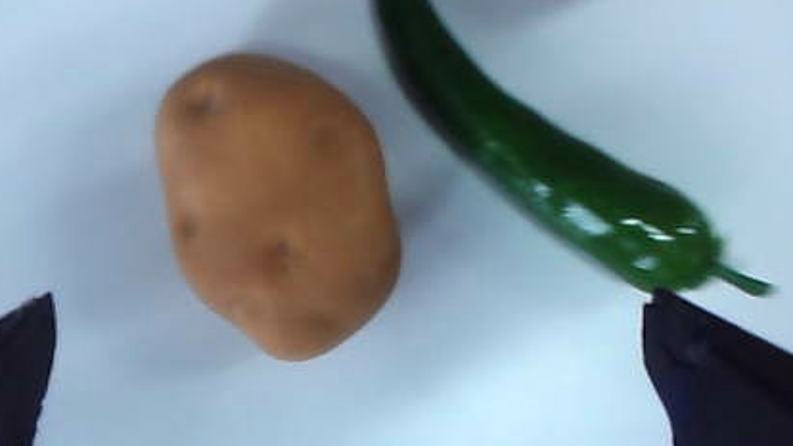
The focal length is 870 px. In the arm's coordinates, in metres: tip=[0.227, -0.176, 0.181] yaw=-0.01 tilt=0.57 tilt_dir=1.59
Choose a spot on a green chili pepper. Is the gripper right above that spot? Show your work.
Green chili pepper: at (529, 157)
Spot straight below the gripper: (365, 329)
Error right in the picture ~ 0.050 m
Error up in the picture ~ 0.047 m
Picture right, in the arm's axes = (cos(yaw), sin(yaw)) = (cos(-0.01), sin(-0.01)) = (1.000, -0.010)
Picture up, in the arm's axes = (-sin(yaw), cos(yaw)) = (0.010, 1.000)
Move = error right * picture right + error up * picture up = 0.050 * (1.000, -0.010) + 0.047 * (0.010, 1.000) = (0.050, 0.046) m
Goal = tip + move = (0.227, -0.176) + (0.050, 0.046) = (0.277, -0.130) m
Distance to move = sqrt(0.050**2 + 0.046**2) = 0.068 m
Lined up (within 0.02 m)? 0.068 >= 0.02, so no
